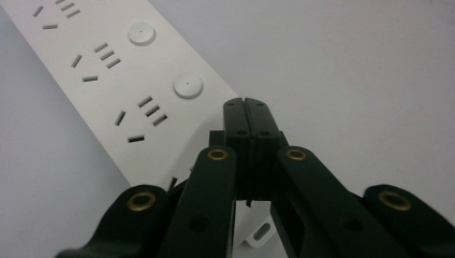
If a reach ended at the strip instead of the round button located at [188, 85], which way must the arm go to fix it, right or left?
Options: left | right
right
In Hebrew reading order, which of the strip or the round button located at [188, 85] would be read last?
Options: the round button | the strip
the strip
